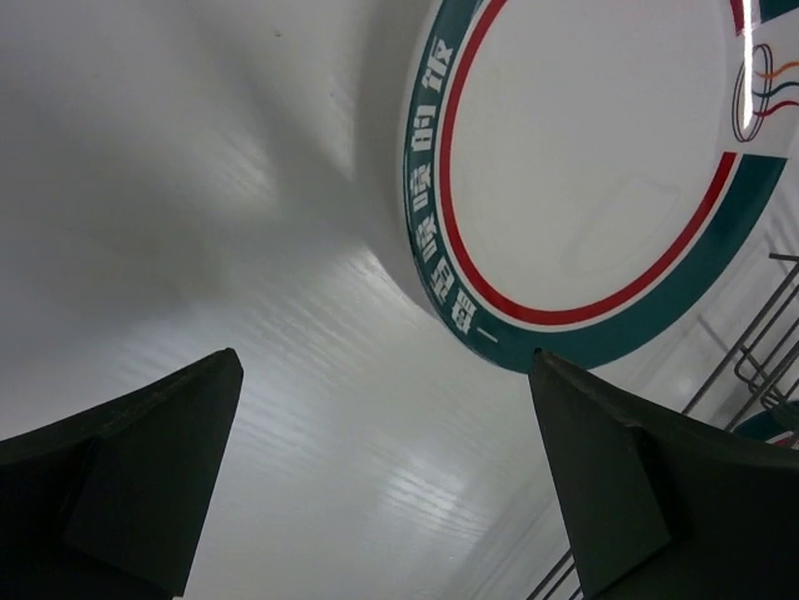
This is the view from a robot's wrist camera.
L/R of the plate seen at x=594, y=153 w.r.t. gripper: Right
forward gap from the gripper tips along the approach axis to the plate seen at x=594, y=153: 91 millimetres
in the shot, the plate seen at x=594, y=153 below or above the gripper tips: Above
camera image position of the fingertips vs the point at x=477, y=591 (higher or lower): Higher
